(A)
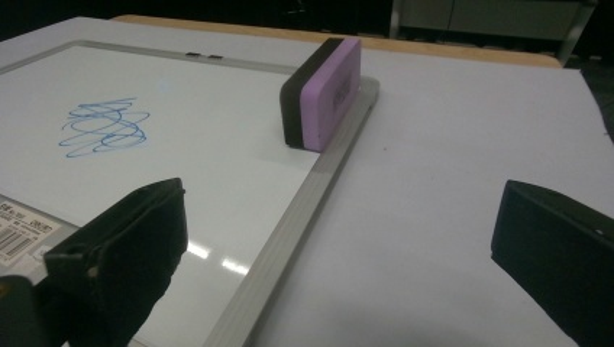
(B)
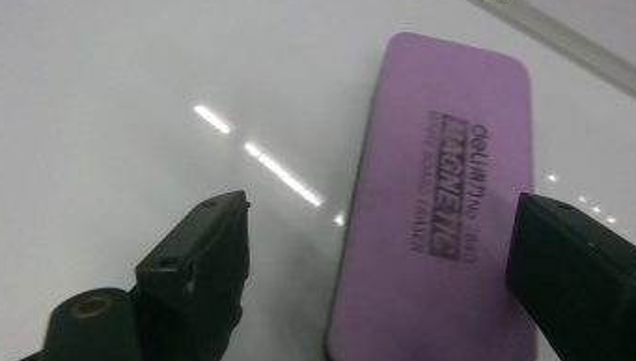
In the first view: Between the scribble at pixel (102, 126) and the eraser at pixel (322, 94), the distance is 0.205 metres.
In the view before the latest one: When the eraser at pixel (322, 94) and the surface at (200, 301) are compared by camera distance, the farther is the eraser at pixel (322, 94).
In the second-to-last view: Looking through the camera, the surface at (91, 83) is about 0.349 metres away.
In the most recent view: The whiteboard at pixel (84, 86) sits 0.154 metres from the camera.
